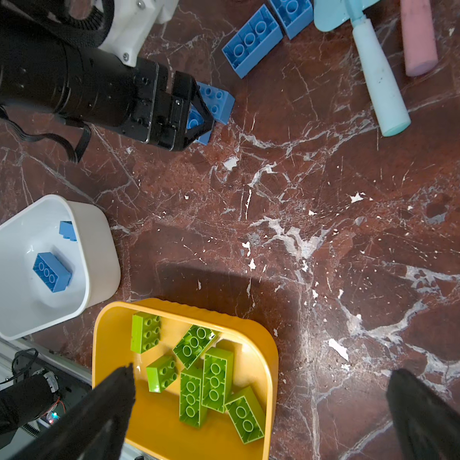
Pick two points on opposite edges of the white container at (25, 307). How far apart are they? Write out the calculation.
Actual span ≈ 19.2 cm
Edges: (26, 208), (67, 319)
Span in pixels = √((67 − 26)² + (319 − 208)²) = 118 px
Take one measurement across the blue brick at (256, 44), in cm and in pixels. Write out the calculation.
Actual span ≈ 4.0 cm
Edges: (240, 29), (266, 54)
Span in pixels = √((266 − 240)² + (54 − 29)²) = 36 px
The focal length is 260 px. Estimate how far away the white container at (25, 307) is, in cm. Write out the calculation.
Distance = focal length × actual span ÷ span in pixels = 260 × 19.2 ÷ 118 = 42.3 cm
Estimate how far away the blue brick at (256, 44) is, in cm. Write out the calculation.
Distance = focal length × actual span ÷ span in pixels = 260 × 4.0 ÷ 36 = 28.9 cm
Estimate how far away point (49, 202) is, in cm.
36.7
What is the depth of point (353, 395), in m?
0.287
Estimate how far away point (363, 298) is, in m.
0.280
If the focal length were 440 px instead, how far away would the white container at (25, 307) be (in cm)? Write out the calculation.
Distance = focal length × actual span ÷ span in pixels = 440 × 19.2 ÷ 118 = 71.6 cm
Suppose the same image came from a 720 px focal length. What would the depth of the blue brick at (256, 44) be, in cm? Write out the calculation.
Distance = focal length × actual span ÷ span in pixels = 720 × 4.0 ÷ 36 = 80.0 cm
